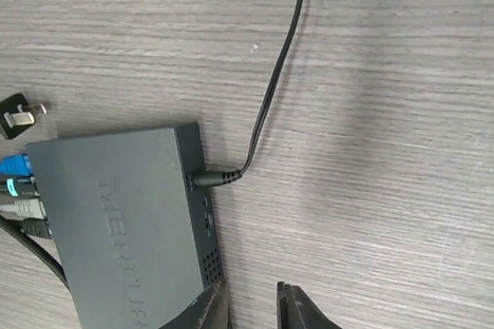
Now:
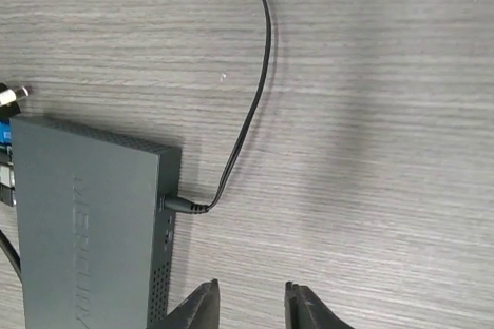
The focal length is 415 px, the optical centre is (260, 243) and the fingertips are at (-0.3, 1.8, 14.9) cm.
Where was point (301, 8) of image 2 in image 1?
out of view
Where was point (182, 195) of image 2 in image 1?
[211, 169]
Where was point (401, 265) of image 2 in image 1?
[440, 258]
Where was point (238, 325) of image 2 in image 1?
[259, 316]
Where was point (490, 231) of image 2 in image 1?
out of view
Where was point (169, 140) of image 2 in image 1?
[191, 117]
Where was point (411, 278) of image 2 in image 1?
[450, 273]
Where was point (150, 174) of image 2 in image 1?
[171, 152]
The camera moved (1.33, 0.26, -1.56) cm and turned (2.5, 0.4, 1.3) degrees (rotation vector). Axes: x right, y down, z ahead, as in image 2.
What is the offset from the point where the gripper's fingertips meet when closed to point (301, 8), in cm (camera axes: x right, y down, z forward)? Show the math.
Same point in image 1: out of view, so can't triangulate
Estimated depth: about 19.5 cm
Right of the camera = (x - centre x) * depth / focal length = (301 - 260) * 19.5 / 415 = 1.9 cm
Down from the camera = (y - centre y) * depth / focal length = (8 - 243) * 19.5 / 415 = -11.0 cm
From the fingertips = (right, down, depth) - fingertips = (1.9, -11.0, 19.5) - (-0.3, 1.8, 14.9) = (2.2, -12.8, 4.6) cm
Is that point where the fingertips would close? no
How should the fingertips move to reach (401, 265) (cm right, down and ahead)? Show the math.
Same point in image 1: (440, 258)
Lens distortion: small
Corrected for the turn = (440, 258) rotated by (-2.5, -0.4, -1.3) degrees = (437, 272)
Disparity in x = 437 - 401 = 36 px
Pixels from centre = 437 - 260 = 177 px
Depth = (focal length * move right - pixels from centre * move ahead) / disparity = (415 * 1.33 - 177 * (-1.56)) / 36 = (551.95 - (-276.12)) / 36 = 828.07 / 36 = 23.0 cm
Right of the camera = (x - centre x) * depth / focal length = (401 - 260) * 23.0 / 415 = 7.8 cm
Down from the camera = (y - centre y) * depth / focal length = (265 - 243) * 23.0 / 415 = 1.2 cm
From the fingertips = (right, down, depth) - fingertips = (7.8, 1.2, 23.0) - (-0.3, 1.8, 14.9) = (8.1, -0.6, 8.1) cm
Is that point where the fingertips would close? no
